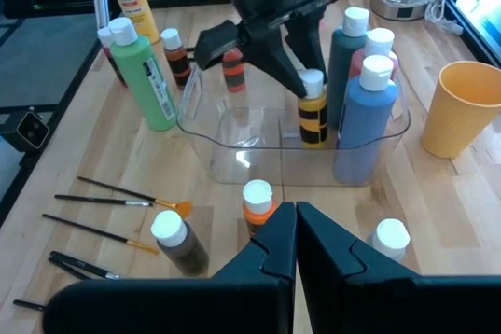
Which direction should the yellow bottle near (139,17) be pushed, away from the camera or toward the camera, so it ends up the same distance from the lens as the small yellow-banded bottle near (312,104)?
toward the camera
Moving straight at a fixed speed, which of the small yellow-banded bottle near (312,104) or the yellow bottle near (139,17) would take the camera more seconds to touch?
the yellow bottle
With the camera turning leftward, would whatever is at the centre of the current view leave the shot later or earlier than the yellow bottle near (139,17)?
earlier
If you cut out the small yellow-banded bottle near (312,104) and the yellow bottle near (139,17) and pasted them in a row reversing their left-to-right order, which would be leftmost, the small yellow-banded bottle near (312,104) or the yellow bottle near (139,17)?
the small yellow-banded bottle
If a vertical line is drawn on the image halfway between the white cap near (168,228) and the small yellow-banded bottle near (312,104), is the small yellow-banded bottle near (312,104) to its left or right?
right
